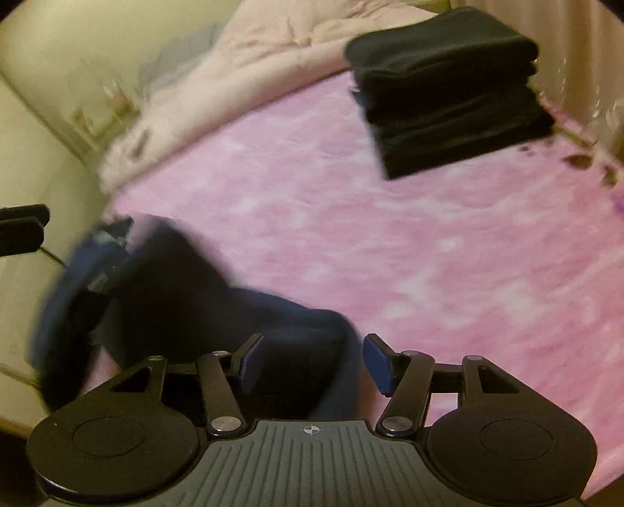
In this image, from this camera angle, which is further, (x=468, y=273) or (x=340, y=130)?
(x=340, y=130)

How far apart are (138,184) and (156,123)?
0.293m

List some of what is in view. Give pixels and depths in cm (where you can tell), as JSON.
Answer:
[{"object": "pink bed", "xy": [429, 254], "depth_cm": 39.6}, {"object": "navy garment", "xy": [187, 296]}]

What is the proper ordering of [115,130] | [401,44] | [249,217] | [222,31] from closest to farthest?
[401,44]
[249,217]
[222,31]
[115,130]

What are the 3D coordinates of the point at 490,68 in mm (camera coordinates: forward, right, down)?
(288, 276, -308)

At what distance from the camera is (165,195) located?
0.846m

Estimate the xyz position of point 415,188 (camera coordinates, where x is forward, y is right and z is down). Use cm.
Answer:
(45.7, 18.5, -14.6)

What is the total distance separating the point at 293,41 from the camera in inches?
29.55

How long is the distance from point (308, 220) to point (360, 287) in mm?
173

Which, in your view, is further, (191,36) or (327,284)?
(191,36)

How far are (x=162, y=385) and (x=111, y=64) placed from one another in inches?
86.95

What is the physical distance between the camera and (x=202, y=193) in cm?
73.5

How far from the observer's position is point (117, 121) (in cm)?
148.2

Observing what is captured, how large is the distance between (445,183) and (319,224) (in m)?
0.233

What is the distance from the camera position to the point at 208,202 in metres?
0.698

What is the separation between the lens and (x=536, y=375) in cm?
24.7

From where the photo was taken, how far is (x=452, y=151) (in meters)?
0.390

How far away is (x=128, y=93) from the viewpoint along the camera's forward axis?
1.325m
